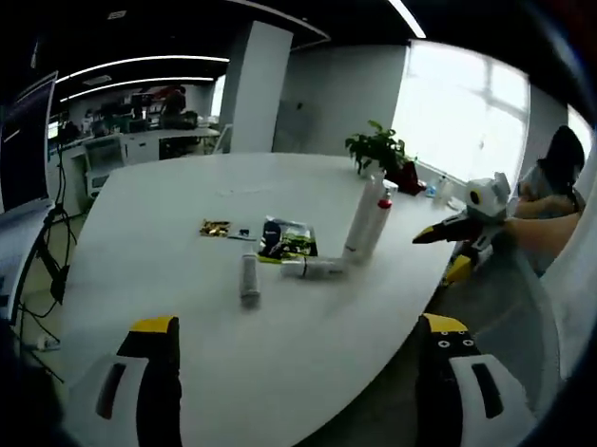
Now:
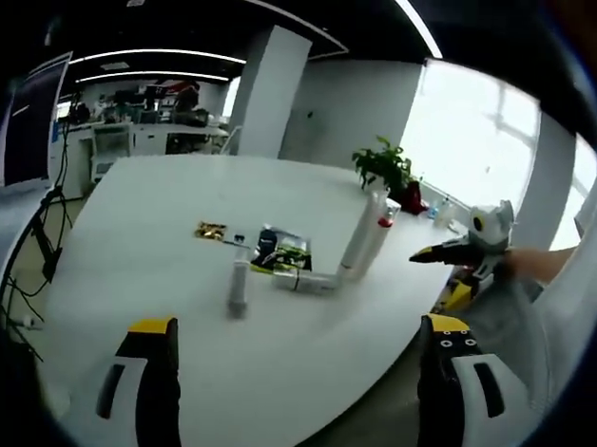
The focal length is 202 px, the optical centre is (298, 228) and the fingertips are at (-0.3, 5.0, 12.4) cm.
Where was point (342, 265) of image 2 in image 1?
[347, 248]
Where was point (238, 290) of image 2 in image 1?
[249, 282]
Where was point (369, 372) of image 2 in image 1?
[377, 356]
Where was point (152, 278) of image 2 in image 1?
[161, 281]
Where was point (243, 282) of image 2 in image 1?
[253, 274]
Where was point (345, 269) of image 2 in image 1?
[350, 251]
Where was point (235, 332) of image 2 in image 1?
[245, 325]
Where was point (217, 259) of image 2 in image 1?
[224, 255]
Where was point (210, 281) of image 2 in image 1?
[220, 277]
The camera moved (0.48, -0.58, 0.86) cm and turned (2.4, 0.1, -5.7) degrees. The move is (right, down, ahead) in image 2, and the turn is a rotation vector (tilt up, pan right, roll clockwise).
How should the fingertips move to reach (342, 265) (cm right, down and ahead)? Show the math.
In image 1: (347, 248)
Lens distortion: small
Corrected for the turn = (347, 248) rotated by (-2.4, -0.1, 5.7) degrees = (344, 261)
Disparity in y = 261 − 265 = -4 px, too small to triangulate
Depth by eye ≈ 37.6 cm
Right of the camera ≈ 8.4 cm
Down from the camera ≈ 7.1 cm
Offset = (right, down, depth) − fingertips = (8.4, 7.1, 37.6) − (-0.3, 5.0, 12.4) = (8.7, 2.1, 25.2) cm
Between the fingers? no
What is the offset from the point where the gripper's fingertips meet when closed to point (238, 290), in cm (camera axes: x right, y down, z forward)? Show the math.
In image 1: (249, 282)
Lens distortion: small
Corrected for the turn = (249, 282) rotated by (-2.4, -0.1, 5.7) degrees = (242, 286)
Disparity in x = 242 − 238 = 4 px, too small to triangulate
Depth by eye ≈ 26.3 cm
Right of the camera ≈ -8.4 cm
Down from the camera ≈ 8.8 cm
Offset = (right, down, depth) − fingertips = (-8.4, 8.8, 26.3) − (-0.3, 5.0, 12.4) = (-8.1, 3.8, 13.9) cm
Between the fingers? no
